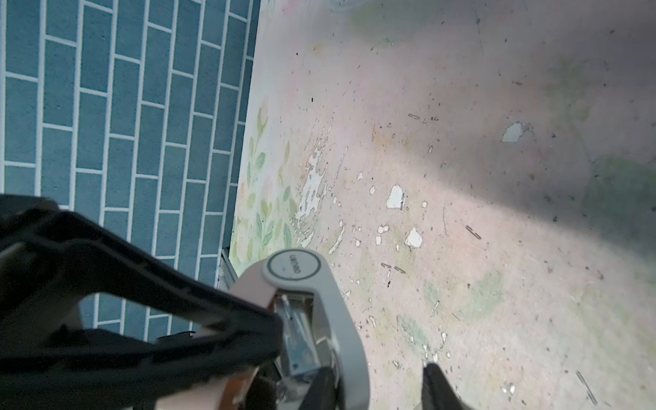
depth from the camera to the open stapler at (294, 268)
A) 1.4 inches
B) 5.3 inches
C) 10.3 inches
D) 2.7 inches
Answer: B
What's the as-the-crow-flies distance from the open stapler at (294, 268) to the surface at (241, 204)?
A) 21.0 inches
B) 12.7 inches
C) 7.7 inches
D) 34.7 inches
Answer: A
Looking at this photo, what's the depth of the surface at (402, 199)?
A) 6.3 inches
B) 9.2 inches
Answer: B
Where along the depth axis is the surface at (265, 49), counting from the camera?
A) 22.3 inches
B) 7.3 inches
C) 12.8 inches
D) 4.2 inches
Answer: A
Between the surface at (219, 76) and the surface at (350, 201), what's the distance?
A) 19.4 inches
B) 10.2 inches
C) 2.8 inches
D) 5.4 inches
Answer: A
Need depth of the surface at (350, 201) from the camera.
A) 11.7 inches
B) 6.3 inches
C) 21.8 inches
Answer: A
